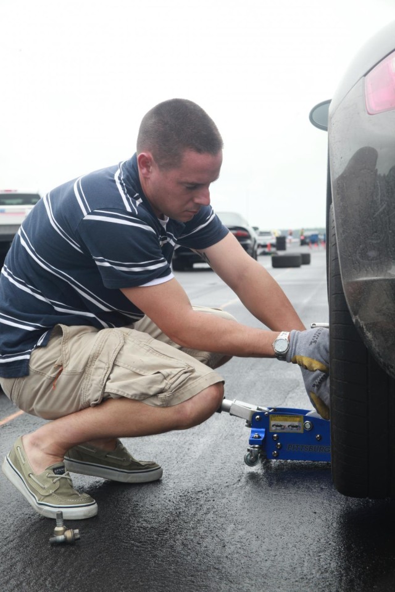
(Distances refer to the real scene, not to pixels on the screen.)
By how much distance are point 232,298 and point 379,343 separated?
30.3 ft

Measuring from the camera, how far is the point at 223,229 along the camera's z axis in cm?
308

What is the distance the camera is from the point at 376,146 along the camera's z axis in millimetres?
1655

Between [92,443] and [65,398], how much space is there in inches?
12.8

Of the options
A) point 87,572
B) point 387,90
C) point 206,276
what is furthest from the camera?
point 206,276

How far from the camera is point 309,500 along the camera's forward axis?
2.45 metres

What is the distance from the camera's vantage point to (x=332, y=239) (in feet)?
6.94

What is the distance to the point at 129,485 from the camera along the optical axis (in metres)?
2.70

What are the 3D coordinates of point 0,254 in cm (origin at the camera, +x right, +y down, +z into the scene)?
(-197, -41, 681)

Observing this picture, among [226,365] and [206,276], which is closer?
[226,365]

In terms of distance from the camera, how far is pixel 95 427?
7.80ft

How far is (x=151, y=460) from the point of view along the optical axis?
2.93m

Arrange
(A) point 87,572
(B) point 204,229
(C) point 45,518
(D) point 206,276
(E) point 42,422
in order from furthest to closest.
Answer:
(D) point 206,276, (E) point 42,422, (B) point 204,229, (C) point 45,518, (A) point 87,572

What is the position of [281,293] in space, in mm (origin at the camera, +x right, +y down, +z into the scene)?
(357, -12, 2912)

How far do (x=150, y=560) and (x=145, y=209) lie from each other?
3.90 feet

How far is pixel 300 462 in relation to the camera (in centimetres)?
286

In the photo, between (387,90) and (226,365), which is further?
(226,365)

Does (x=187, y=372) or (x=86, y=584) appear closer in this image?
(x=86, y=584)

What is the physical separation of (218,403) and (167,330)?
324mm

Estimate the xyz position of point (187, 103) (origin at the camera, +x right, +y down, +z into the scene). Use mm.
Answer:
(-37, -700, 2484)

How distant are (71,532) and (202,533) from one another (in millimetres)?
417

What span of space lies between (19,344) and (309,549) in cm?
126

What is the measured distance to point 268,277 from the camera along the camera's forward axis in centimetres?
296
